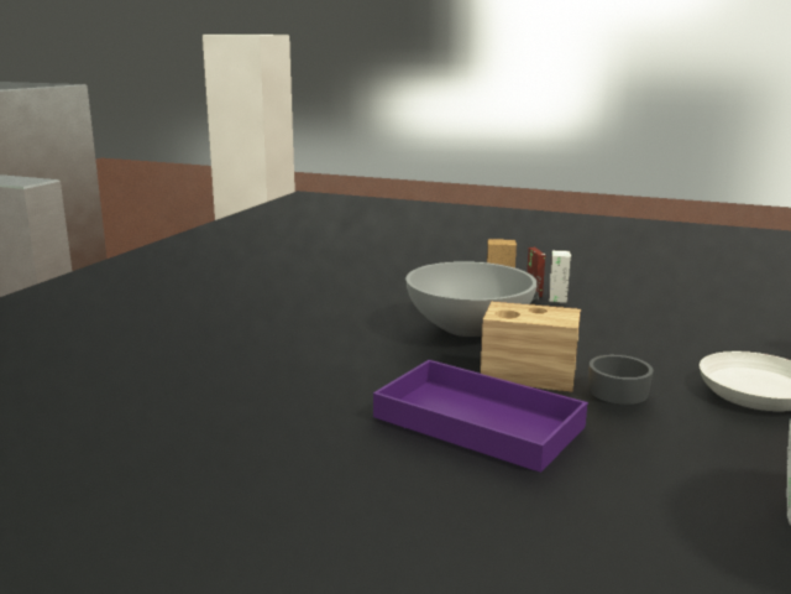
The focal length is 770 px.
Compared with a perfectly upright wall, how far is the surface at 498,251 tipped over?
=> About 0°.
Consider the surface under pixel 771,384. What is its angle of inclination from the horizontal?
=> About 0°.
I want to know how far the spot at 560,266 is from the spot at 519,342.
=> About 0.254 m.
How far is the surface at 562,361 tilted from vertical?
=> About 0°.
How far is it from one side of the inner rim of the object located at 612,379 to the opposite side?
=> About 0.048 m.
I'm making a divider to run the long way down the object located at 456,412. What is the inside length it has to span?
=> About 0.147 m.
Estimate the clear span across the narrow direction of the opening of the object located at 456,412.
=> About 0.081 m.
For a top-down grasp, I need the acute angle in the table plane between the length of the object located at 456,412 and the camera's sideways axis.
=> About 35°.
